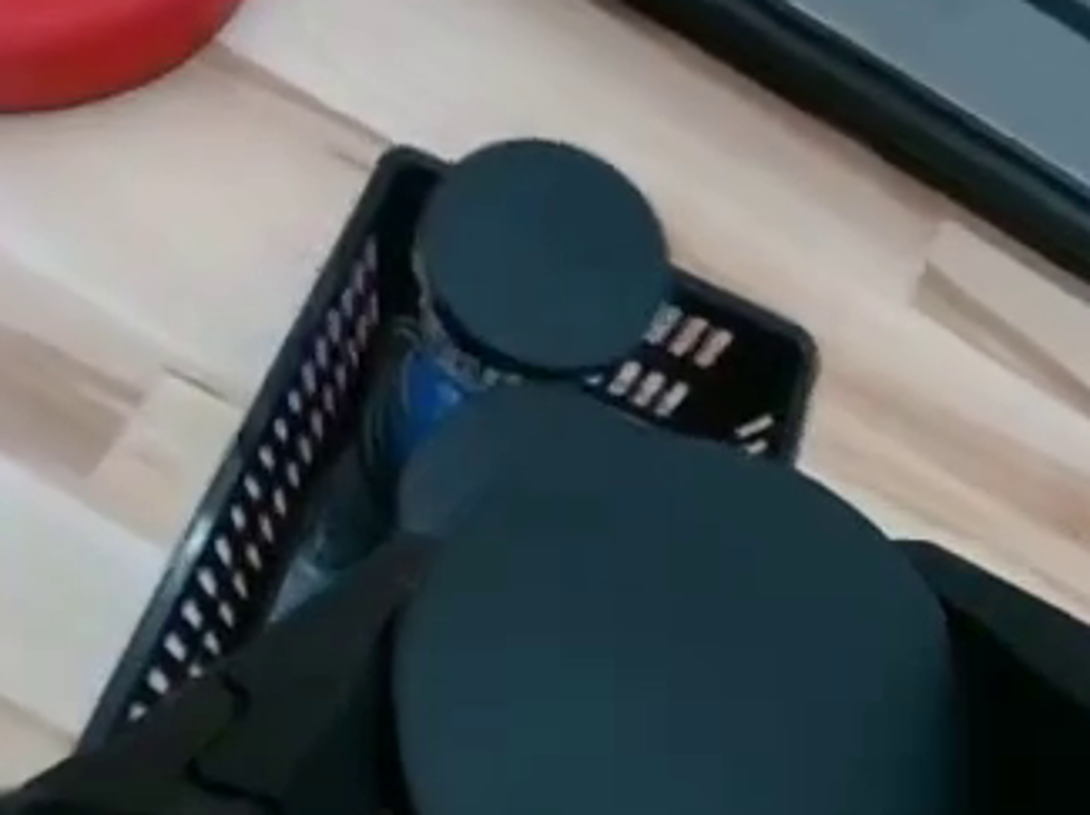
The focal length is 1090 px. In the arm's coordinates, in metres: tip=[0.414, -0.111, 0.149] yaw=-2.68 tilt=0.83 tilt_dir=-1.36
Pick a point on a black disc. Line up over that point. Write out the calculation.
Black disc: at (541, 256)
Going straight down, the gripper lands at: (666, 583)
Gap right in the image ~ 0.001 m
Gap up in the image ~ 0.074 m
Image right, in the arm's axes = (cos(yaw), sin(yaw)) = (cos(-2.68), sin(-2.68)) = (-0.895, -0.445)
Image up, in the arm's axes = (-sin(yaw), cos(yaw)) = (0.445, -0.895)
Move = gap right * image right + gap up * image up = 0.001 * (-0.895, -0.445) + 0.074 * (0.445, -0.895) = (0.032, -0.067) m
Goal = tip + move = (0.414, -0.111) + (0.032, -0.067) = (0.446, -0.178) m
Distance to move = sqrt(0.032**2 + (-0.067)**2) = 0.074 m
Lined up before the move (within 0.02 m)? 0.074 >= 0.02, so no
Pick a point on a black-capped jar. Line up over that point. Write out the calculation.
Black-capped jar: at (682, 722)
Going straight down, the gripper lands at: (666, 583)
Gap right in the image ~ -0.009 m
Gap up in the image ~ -0.018 m
Image right, in the arm's axes = (cos(yaw), sin(yaw)) = (cos(-2.68), sin(-2.68)) = (-0.895, -0.445)
Image up, in the arm's axes = (-sin(yaw), cos(yaw)) = (0.445, -0.895)
Move = gap right * image right + gap up * image up = -0.009 * (-0.895, -0.445) + (-0.018) * (0.445, -0.895) = (0.000, 0.020) m
Goal = tip + move = (0.414, -0.111) + (0.000, 0.020) = (0.414, -0.091) m
Distance to move = sqrt(0.000**2 + 0.020**2) = 0.02000 m
Lined up before the move (within 0.02 m)? 0.02000 >= 0.02, so no
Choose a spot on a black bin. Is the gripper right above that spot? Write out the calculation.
Black bin: at (293, 474)
Going straight down, the gripper lands at: (666, 583)
Gap right in the image ~ -0.037 m
Gap up in the image ~ 0.058 m
Image right, in the arm's axes = (cos(yaw), sin(yaw)) = (cos(-2.68), sin(-2.68)) = (-0.895, -0.445)
Image up, in the arm's axes = (-sin(yaw), cos(yaw)) = (0.445, -0.895)
Move = gap right * image right + gap up * image up = -0.037 * (-0.895, -0.445) + 0.058 * (0.445, -0.895) = (0.059, -0.035) m
Goal = tip + move = (0.414, -0.111) + (0.059, -0.035) = (0.473, -0.146) m
Distance to move = sqrt(0.059**2 + (-0.035)**2) = 0.069 m
Lined up (within 0.02 m)? 0.069 >= 0.02, so no
